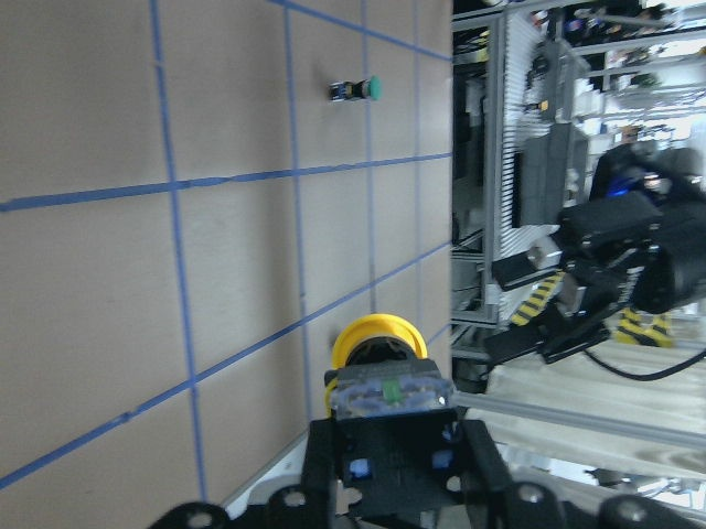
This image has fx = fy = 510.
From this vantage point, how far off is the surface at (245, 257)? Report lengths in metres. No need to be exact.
0.77 metres

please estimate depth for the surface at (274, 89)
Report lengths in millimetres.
788 millimetres

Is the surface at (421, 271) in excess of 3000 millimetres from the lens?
no

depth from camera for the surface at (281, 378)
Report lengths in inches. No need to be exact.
35 inches

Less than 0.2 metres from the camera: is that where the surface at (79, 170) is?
no

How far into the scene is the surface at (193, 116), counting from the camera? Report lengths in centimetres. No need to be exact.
66 centimetres

